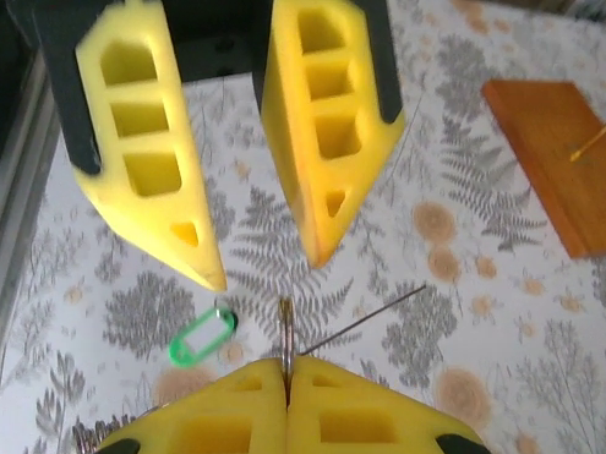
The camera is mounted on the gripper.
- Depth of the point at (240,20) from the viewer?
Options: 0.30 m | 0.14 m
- 0.14 m
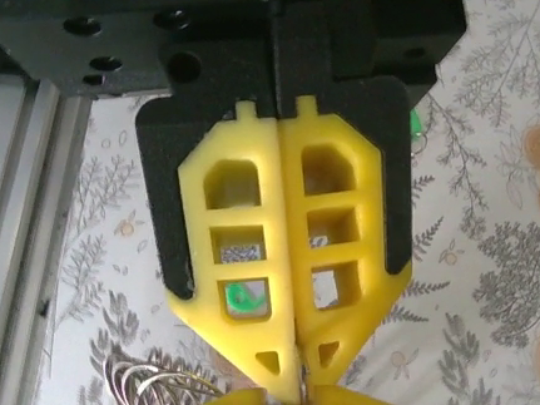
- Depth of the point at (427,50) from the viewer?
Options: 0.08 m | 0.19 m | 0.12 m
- 0.12 m
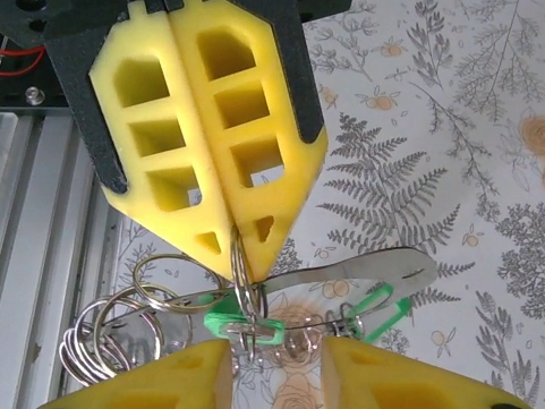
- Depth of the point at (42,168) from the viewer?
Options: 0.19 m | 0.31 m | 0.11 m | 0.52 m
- 0.31 m
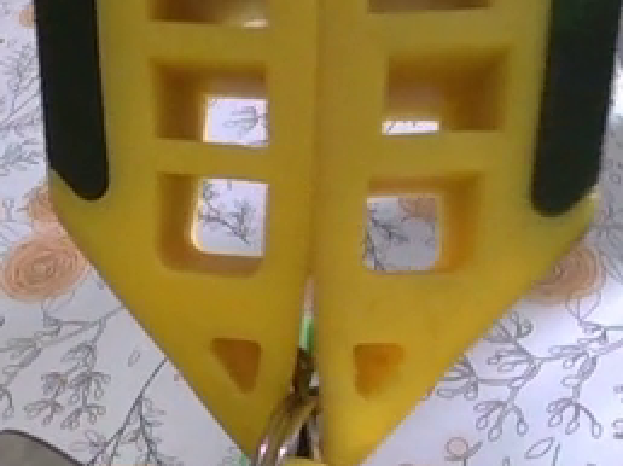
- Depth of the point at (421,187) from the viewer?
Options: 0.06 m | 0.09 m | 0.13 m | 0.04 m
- 0.09 m
